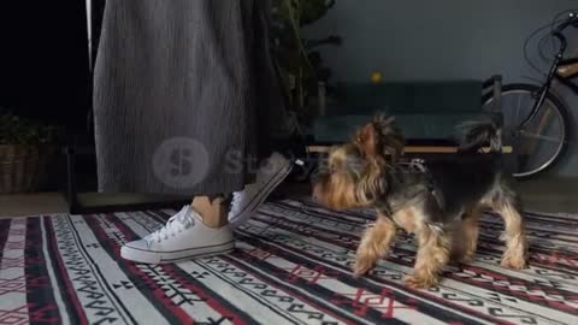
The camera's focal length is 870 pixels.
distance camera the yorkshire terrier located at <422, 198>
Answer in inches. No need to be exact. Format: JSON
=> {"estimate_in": 69}
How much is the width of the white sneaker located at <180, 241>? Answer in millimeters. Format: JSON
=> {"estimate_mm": 99}
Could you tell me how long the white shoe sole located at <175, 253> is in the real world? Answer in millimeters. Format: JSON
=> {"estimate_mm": 243}
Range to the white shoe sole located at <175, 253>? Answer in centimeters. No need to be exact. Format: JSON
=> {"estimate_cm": 188}
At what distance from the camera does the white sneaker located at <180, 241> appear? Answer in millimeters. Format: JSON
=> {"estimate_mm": 1890}
